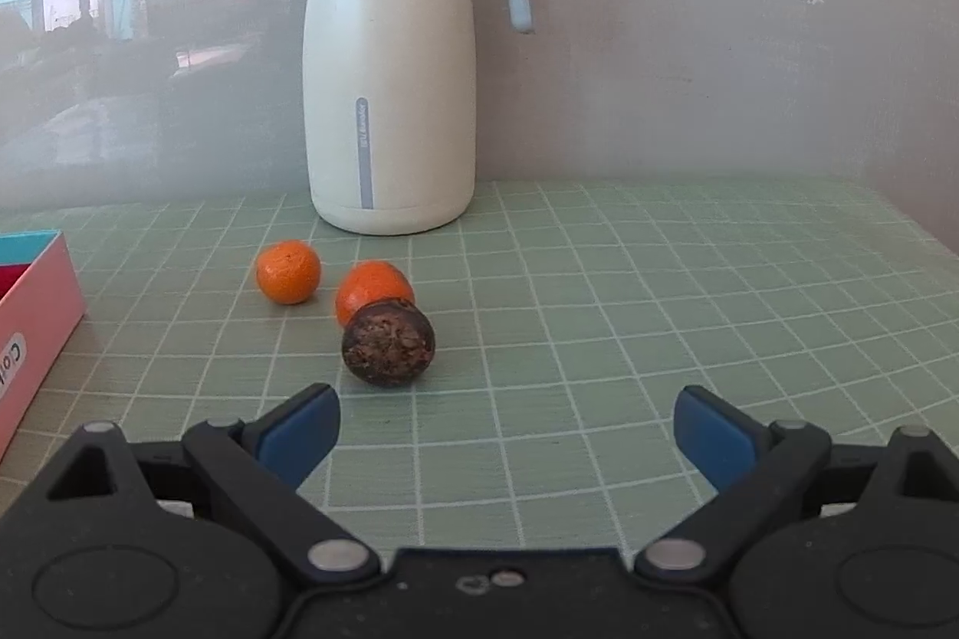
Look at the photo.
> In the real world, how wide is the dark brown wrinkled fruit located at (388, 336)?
~4.4cm.
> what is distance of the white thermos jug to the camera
~35.4cm.
